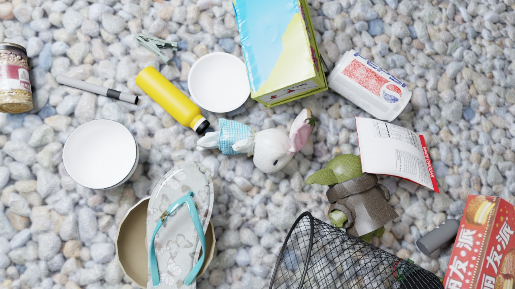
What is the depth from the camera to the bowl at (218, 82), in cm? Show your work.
Edge pixels: (187, 82), (249, 82)
Physical span across the view ≈ 11.0 cm
Span in the image = 249 - 187 = 62 px
Focal length ≈ 370 px
Depth = focal length × physical span / span in the image = 370 × 11.0 / 62 = 65.6 cm
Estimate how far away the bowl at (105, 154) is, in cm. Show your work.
Edge pixels: (61, 156), (139, 156)
Physical span across the view ≈ 12.6 cm
Span in the image = 139 - 61 = 78 px
Depth = focal length × physical span / span in the image = 370 × 12.6 / 78 = 59.8 cm
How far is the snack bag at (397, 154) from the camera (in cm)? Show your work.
Edge pixels: (355, 116), (439, 192)
Physical span across the view ≈ 19.8 cm
Span in the image = √((439 - 355)² + (192 - 116)²) = 113 px
Depth = focal length × physical span / span in the image = 370 × 19.8 / 113 = 64.8 cm
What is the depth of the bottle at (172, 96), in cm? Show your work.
Edge pixels: (140, 71), (205, 130)
Physical span across the view ≈ 15.3 cm
Span in the image = √((205 - 140)² + (130 - 71)²) = 88 px
Depth = focal length × physical span / span in the image = 370 × 15.3 / 88 = 64.3 cm
